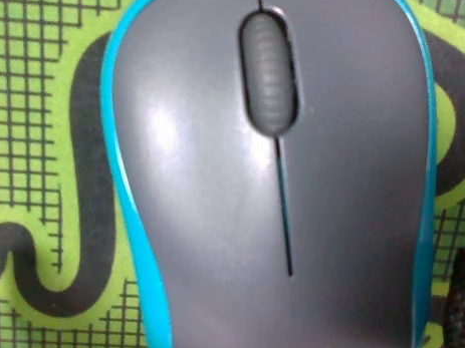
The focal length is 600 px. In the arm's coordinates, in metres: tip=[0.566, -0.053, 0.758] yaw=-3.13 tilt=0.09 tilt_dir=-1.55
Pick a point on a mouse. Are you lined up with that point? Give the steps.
Mouse: pixel (273, 170)
Where the gripper would land: (213, 299)
Gap right in the picture ≈ 0.009 m
Gap up in the picture ≈ 0.032 m
Picture right, in the arm's axes = (cos(yaw), sin(yaw)) = (cos(-3.13), sin(-3.13)) = (-1.000, -0.012)
Picture up, in the arm's axes = (-sin(yaw), cos(yaw)) = (0.012, -1.000)
Move = gap right × picture right + gap up × picture up = 0.009 × (-1.000, -0.012) + 0.032 × (0.012, -1.000) = (-0.009, -0.032) m
Target = tip + move = (0.566, -0.053) + (-0.009, -0.032) = (0.557, -0.085) m
Distance to move = √((-0.009)² + (-0.032)²) = 0.033 m
Lined up (within 0.02 m)? 0.033 ≥ 0.02, so no
